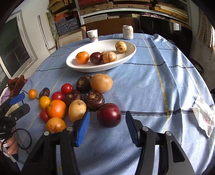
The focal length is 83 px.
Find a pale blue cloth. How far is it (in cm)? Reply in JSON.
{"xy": [141, 83], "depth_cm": 18.5}
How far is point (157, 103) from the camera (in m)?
0.14
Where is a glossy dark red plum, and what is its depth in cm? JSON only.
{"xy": [109, 115], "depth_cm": 11.5}
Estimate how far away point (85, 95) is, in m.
0.18
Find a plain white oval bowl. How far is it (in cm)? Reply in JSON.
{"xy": [93, 67], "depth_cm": 18.7}
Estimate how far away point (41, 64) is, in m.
0.42
